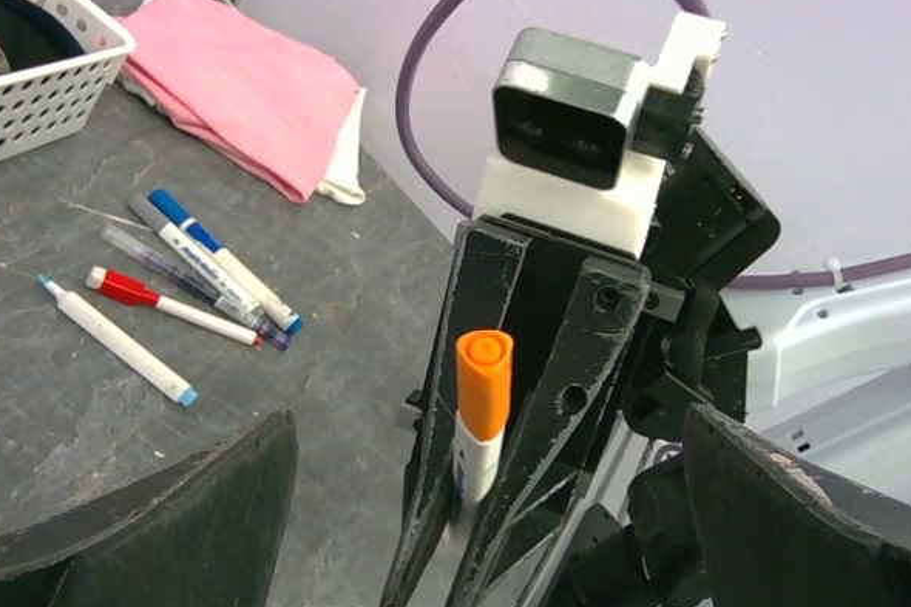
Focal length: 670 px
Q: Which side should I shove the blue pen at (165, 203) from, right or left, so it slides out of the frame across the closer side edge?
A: right
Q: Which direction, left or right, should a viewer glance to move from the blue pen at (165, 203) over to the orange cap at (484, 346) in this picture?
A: right
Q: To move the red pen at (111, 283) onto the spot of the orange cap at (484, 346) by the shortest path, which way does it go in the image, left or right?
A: right
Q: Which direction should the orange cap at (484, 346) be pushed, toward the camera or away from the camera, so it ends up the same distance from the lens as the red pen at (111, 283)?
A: away from the camera
